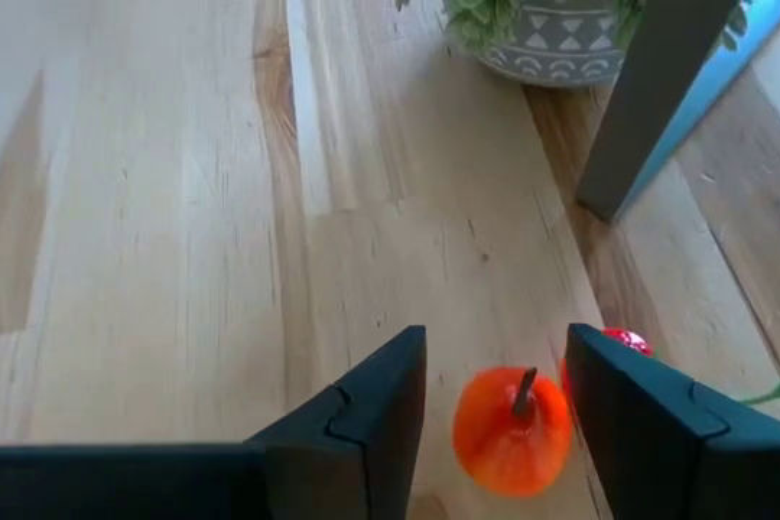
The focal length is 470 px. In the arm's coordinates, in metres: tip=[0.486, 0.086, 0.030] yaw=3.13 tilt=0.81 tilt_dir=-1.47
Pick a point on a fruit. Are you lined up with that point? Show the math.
Fruit: pixel (513, 425)
Going straight down, the gripper lands at: (508, 369)
Offset right in the picture ≈ 0.001 m
Offset up in the picture ≈ -0.017 m
Picture right, in the arm's axes = (cos(yaw), sin(yaw)) = (cos(3.13), sin(3.13)) = (-1.000, 0.012)
Picture up, in the arm's axes = (-sin(yaw), cos(yaw)) = (-0.012, -1.000)
Move = offset right * picture right + offset up * picture up = 0.001 * (-1.000, 0.012) + (-0.017) * (-0.012, -1.000) = (-0.001, 0.017) m
Target = tip + move = (0.486, 0.086) + (-0.001, 0.017) = (0.485, 0.103) m
Length of the move = sqrt((-0.001)^2 + 0.017^2) = 0.017 m
Lined up (within 0.02 m)? 0.017 < 0.02, so yes
